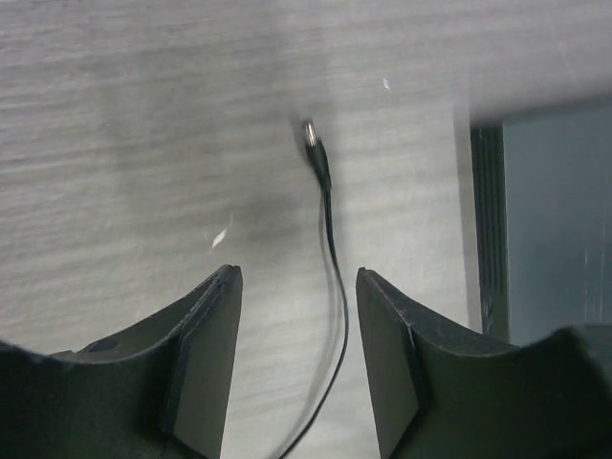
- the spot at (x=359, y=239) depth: 199 mm
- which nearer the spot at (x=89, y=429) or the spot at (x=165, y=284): the spot at (x=89, y=429)
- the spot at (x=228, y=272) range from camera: 138 mm
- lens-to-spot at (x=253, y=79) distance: 174 mm
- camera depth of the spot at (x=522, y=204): 180 mm
